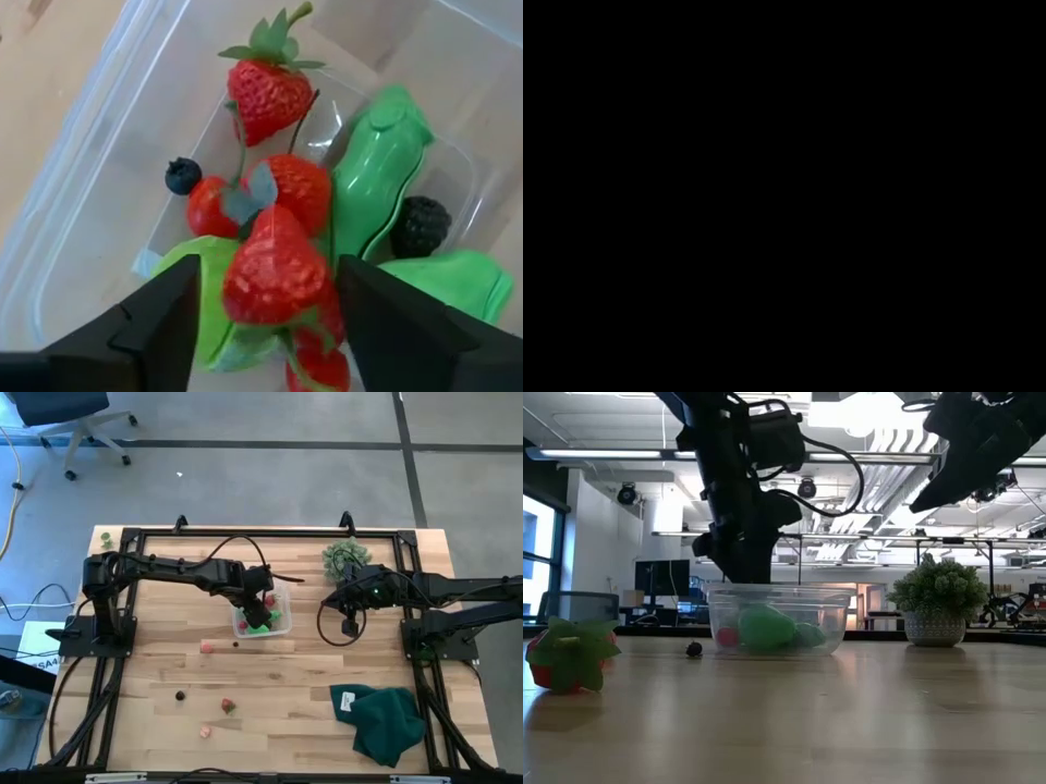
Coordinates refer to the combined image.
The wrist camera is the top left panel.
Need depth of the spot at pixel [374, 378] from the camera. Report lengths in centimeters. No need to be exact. 8 cm
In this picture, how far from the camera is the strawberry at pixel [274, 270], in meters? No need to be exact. 0.10 m
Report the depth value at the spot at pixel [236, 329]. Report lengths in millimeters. 125 mm
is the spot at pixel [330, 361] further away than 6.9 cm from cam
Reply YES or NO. YES
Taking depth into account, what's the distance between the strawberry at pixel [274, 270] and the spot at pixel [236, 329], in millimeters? 36 mm
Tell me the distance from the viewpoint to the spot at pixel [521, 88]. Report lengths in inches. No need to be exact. 7 in
